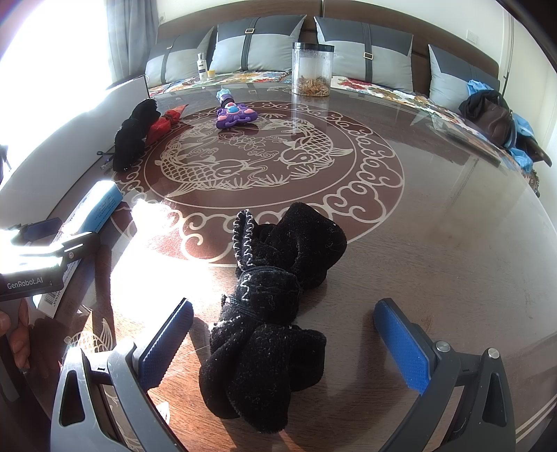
For pixel (x=332, y=113) versus pixel (x=270, y=334), the deeper object is pixel (x=332, y=113).
For pixel (x=180, y=176) versus pixel (x=415, y=137), the deeper object is pixel (x=415, y=137).
For pixel (x=265, y=252) versus pixel (x=292, y=166), the deeper object is pixel (x=292, y=166).
The range from the camera to pixel (x=331, y=276) is 12.5 cm.
